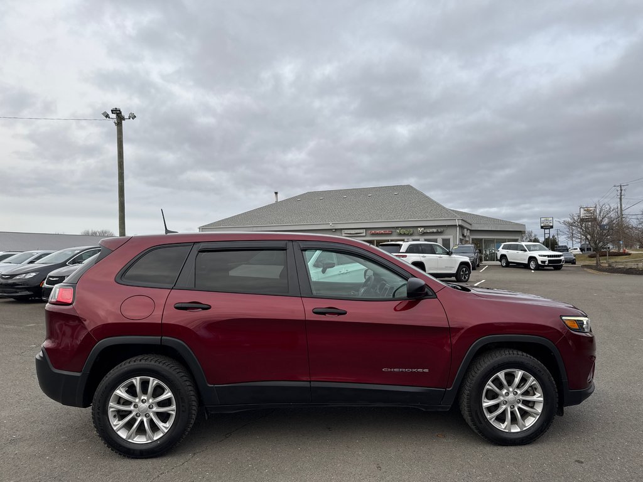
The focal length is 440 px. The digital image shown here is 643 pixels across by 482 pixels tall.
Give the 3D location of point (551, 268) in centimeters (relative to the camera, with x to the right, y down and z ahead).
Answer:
(1592, 194, 3053)

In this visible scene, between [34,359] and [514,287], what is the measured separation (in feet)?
48.5

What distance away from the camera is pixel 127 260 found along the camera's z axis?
3.60m

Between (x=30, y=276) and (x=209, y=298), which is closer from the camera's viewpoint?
(x=209, y=298)

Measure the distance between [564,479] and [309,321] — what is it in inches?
78.7

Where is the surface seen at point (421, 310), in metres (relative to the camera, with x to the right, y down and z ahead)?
(0.77, 0.54, 3.41)

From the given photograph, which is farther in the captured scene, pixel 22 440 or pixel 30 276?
pixel 30 276

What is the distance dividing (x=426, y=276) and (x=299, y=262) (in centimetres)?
105

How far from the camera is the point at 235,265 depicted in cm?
357

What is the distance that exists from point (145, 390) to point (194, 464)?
660 mm

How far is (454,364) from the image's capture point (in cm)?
338

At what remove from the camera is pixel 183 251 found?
365cm

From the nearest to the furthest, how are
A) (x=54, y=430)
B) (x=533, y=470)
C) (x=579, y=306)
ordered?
(x=533, y=470), (x=54, y=430), (x=579, y=306)

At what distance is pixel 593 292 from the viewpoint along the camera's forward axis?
14164 millimetres

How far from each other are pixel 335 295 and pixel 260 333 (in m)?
0.65

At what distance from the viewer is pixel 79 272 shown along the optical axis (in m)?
3.58

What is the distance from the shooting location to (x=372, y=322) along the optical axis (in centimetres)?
335

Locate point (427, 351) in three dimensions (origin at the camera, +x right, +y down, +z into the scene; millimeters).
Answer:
(814, 847, 3365)

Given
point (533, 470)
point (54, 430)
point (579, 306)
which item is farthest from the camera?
point (579, 306)

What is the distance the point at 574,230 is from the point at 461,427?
36.7 m

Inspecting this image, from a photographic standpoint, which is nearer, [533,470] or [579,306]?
[533,470]

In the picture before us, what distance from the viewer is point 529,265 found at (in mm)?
30094

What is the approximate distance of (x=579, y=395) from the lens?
11.5 feet
